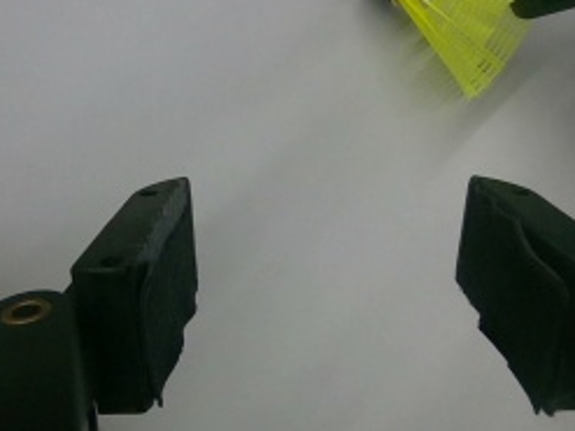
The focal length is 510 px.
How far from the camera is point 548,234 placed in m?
0.081

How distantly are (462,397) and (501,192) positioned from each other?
15.5cm

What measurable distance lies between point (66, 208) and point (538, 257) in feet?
0.650

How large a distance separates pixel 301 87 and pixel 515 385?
172mm

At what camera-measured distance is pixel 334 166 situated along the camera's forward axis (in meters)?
0.241

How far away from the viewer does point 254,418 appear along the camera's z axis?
210 mm

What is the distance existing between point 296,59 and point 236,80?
32mm

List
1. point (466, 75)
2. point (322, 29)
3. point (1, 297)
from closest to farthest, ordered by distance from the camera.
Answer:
point (1, 297)
point (466, 75)
point (322, 29)

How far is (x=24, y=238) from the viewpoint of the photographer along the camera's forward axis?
0.218 metres

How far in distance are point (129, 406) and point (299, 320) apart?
14.7 centimetres

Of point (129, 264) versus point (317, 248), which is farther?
point (317, 248)

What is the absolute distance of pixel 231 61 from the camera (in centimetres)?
24.9

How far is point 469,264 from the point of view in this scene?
0.339 ft

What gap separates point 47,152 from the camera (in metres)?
0.228

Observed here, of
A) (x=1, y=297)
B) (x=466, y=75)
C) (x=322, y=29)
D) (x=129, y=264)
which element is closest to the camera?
(x=129, y=264)

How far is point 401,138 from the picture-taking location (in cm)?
24.9

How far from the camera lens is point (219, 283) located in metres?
0.222

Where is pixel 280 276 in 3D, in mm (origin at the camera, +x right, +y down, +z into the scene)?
(-3, 27, 226)

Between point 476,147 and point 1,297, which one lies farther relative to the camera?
point 476,147

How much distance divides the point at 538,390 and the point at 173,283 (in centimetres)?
6.5

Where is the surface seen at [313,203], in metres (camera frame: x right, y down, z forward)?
(0.012, -0.005, 0.236)

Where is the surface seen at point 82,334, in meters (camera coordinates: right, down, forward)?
(-0.030, 0.017, 0.073)

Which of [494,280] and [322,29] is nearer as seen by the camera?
[494,280]
